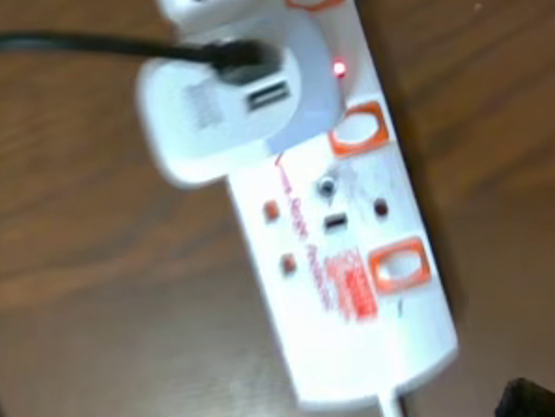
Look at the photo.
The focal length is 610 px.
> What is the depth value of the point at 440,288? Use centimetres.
Looks like 24.4 centimetres.
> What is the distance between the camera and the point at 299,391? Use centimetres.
It's roughly 25.0 centimetres from the lens.
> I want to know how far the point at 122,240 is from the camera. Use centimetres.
Depth: 28.1 centimetres.
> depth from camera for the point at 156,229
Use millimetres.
Around 278 millimetres.
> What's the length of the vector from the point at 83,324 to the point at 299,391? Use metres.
Roughly 0.114 metres.
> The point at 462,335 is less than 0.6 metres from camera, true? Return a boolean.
true
